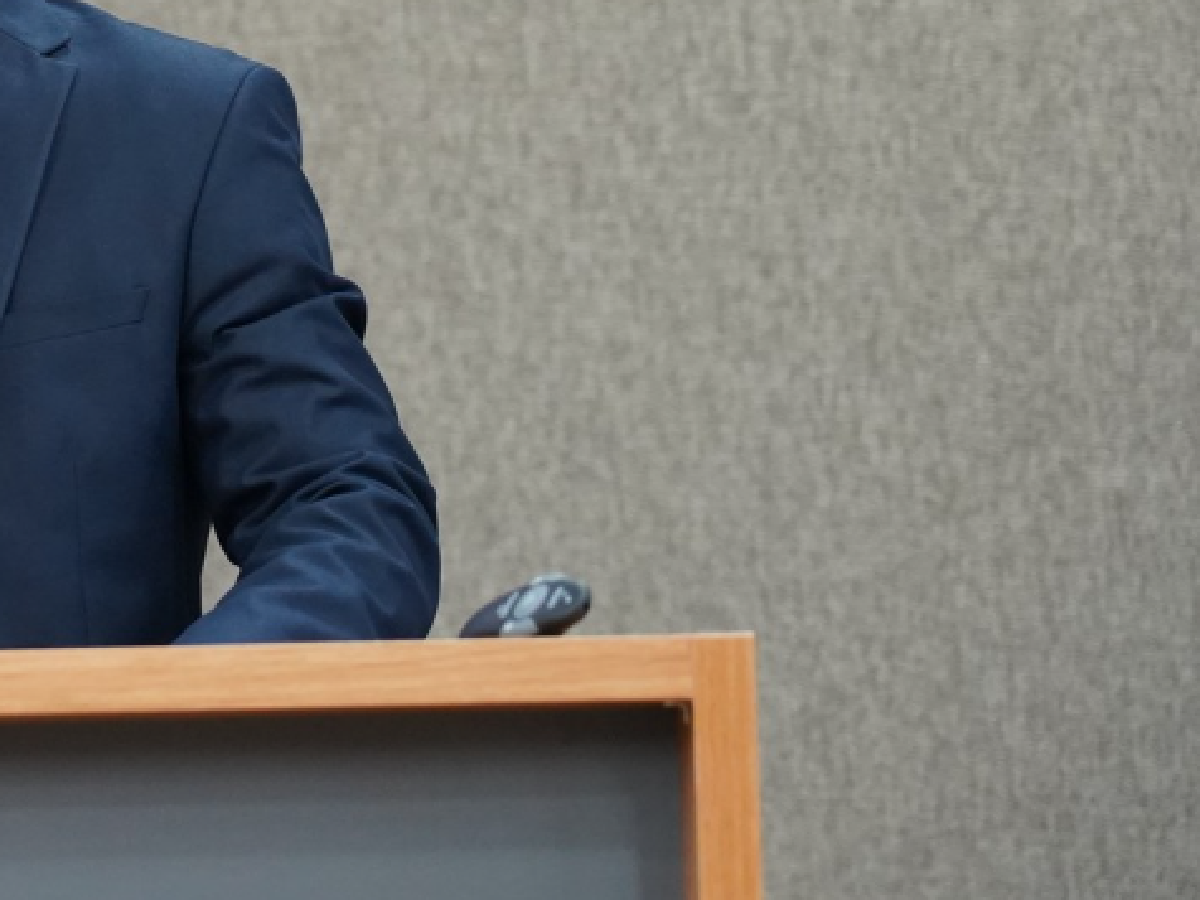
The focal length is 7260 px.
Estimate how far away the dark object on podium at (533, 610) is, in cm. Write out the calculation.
Endpoints: (476, 610), (591, 608)
Physical span ~ 5.3 cm
Span in pixels = sqrt((591 - 476)**2 + (610 - 608)**2) = 115 px
Distance = focal length * physical span / span in pixels = 7260 * 5.3 / 115 = 334.6 cm
